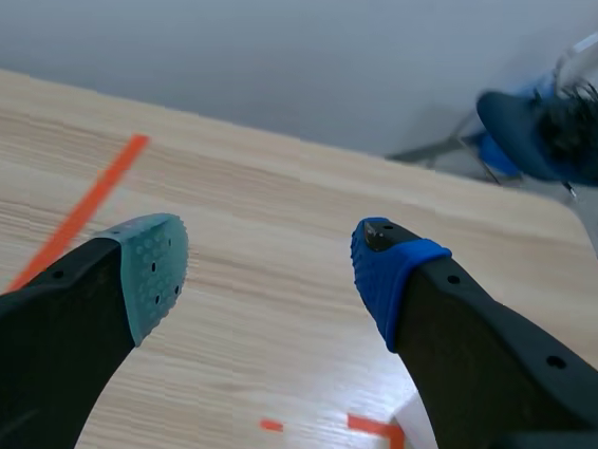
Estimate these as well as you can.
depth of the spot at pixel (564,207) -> The depth is 52.7 cm.
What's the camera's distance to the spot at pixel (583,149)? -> Depth: 121.5 cm.
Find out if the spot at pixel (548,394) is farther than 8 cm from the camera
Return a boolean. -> False
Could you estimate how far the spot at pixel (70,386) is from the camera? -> Close to 9.1 cm.
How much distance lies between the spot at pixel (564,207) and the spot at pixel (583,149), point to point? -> That's roughly 88.3 cm.
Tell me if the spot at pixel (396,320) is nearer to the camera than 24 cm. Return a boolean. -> True
